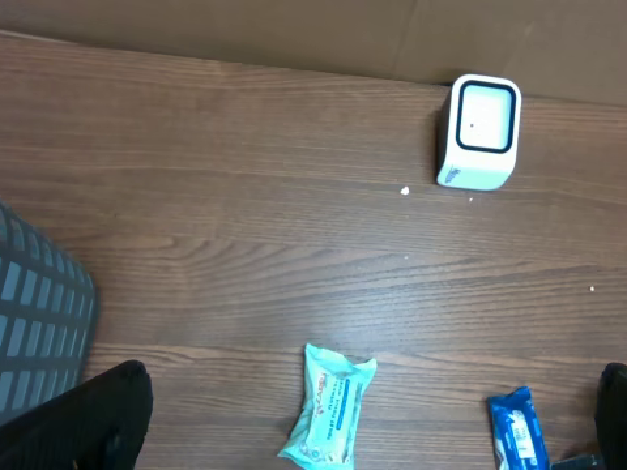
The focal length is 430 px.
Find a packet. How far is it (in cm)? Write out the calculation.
Pixel: (516, 428)
Edge pixels: (493, 435), (540, 427)
Size in the image = √((540 - 493)² + (435 - 427)²) = 48 px
Actual size ≈ 5.2 cm
Depth = focal length × actual size / size in the image = 430 × 5.2 / 48 = 46.6 cm
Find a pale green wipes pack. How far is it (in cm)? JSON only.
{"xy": [319, 448], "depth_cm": 41.8}
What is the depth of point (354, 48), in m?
0.552
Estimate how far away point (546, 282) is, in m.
0.546
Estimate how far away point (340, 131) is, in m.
0.566
